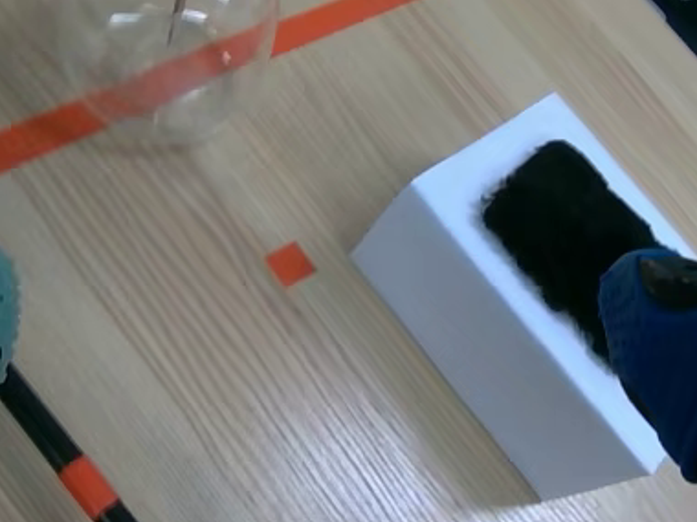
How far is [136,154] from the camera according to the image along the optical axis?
1.151 ft

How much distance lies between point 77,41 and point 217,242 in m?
0.108

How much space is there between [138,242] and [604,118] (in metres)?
0.318

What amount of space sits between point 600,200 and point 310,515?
189 millimetres

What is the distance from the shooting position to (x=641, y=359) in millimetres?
99

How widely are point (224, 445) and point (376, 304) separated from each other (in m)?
0.102

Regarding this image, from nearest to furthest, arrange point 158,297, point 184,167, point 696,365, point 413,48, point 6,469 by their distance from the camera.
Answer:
point 696,365 < point 6,469 < point 158,297 < point 184,167 < point 413,48

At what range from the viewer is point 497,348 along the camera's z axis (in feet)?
1.022

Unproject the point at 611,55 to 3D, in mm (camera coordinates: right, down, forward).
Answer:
(190, -149, 509)

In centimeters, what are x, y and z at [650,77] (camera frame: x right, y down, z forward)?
(22.0, -13.4, 51.3)

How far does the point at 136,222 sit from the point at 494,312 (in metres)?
0.168

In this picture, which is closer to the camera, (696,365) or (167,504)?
(696,365)

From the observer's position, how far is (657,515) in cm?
36.7

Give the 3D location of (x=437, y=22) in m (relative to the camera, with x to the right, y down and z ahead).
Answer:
(0.057, -0.154, 0.460)

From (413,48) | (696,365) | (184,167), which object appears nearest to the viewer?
(696,365)

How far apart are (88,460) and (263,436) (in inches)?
3.07

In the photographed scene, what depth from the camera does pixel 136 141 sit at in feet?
1.158

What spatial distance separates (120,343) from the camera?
0.312 m

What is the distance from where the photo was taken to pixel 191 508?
0.970 ft

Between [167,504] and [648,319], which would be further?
[167,504]

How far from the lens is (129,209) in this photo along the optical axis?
33.8cm

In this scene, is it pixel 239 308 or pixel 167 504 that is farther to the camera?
pixel 239 308

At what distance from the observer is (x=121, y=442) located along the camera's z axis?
0.297m
